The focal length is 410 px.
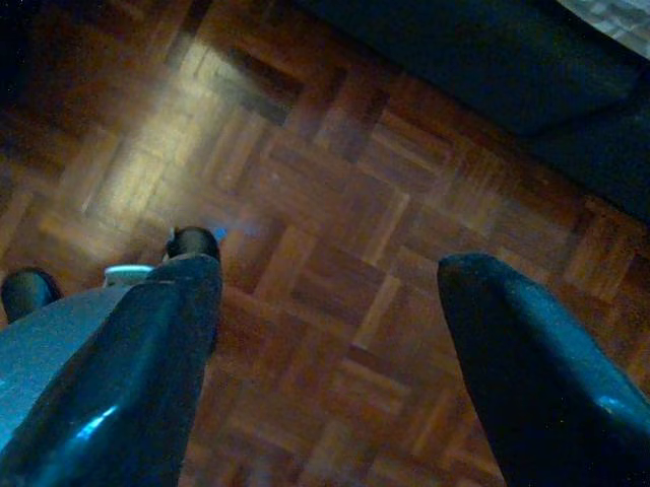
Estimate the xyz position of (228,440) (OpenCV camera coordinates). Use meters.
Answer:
(-0.156, 0.332, 0.665)

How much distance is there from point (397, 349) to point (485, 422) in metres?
0.635

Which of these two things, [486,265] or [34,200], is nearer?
[486,265]

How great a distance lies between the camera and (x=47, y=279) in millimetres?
609

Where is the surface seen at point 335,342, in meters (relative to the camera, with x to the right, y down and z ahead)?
(0.020, 0.171, 0.673)

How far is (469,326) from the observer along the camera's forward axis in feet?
0.279

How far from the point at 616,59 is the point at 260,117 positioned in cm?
45.4

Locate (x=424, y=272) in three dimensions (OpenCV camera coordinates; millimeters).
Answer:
(168, 56, 680)

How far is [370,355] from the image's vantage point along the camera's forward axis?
0.682 metres

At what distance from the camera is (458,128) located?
664mm

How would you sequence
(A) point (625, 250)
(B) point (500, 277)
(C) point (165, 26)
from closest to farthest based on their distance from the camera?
(B) point (500, 277) < (C) point (165, 26) < (A) point (625, 250)

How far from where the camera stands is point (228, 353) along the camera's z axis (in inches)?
25.68

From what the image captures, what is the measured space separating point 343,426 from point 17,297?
0.541m

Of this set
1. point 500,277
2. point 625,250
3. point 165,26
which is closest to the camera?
point 500,277

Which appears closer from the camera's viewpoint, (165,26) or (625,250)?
(165,26)

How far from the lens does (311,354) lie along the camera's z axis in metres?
0.669

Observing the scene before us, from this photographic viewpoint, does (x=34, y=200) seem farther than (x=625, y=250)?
No

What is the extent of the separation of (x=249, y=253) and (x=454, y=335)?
1.862ft

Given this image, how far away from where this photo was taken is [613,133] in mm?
552

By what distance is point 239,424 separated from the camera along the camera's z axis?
0.665m

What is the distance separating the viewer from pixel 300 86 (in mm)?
627

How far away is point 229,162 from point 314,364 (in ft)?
1.156

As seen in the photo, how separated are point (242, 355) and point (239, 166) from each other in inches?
11.82
